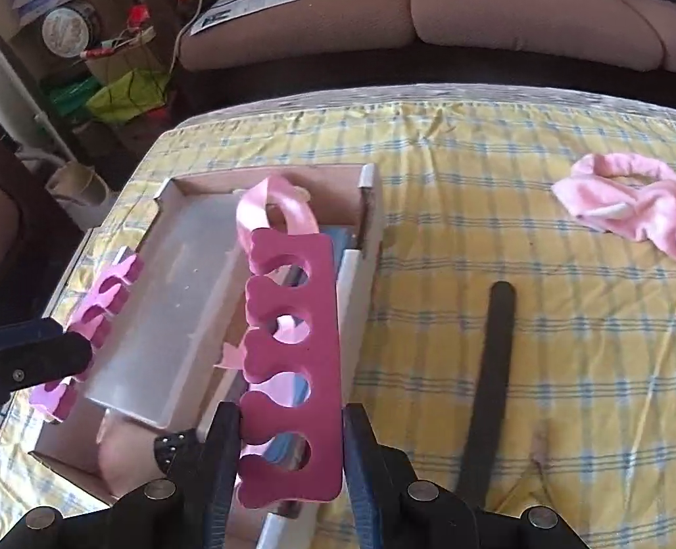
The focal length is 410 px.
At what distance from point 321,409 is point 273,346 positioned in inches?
1.03

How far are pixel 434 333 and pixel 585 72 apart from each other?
2.885 ft

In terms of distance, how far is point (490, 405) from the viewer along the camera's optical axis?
218 mm

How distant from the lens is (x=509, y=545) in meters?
0.062

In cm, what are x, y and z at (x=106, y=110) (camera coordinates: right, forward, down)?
(-73.0, 108.8, -55.6)

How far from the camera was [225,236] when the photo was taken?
0.945 ft

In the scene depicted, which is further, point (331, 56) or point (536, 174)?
point (331, 56)

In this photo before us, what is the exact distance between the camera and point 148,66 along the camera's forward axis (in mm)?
1028

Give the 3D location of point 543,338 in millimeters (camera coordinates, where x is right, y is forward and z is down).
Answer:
(137, 242, 39)

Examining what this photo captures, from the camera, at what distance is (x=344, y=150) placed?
390mm

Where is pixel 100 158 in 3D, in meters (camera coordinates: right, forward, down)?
(-0.883, 1.305, -0.465)

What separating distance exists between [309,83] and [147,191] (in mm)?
658

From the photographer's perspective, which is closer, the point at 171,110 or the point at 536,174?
the point at 536,174

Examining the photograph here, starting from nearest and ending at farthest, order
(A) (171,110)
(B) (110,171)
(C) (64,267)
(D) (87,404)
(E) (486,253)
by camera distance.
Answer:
(D) (87,404)
(E) (486,253)
(C) (64,267)
(A) (171,110)
(B) (110,171)

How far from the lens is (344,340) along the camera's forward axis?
0.208m

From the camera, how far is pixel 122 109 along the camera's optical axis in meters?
1.093

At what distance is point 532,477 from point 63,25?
182.3 cm

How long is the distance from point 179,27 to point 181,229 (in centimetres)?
91.4

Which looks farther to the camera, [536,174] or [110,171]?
[110,171]

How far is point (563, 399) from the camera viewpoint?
215mm

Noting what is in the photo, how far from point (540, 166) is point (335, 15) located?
27.44 inches

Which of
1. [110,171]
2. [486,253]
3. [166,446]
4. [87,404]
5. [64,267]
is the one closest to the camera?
[166,446]

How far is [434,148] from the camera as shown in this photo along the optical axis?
36.0 centimetres
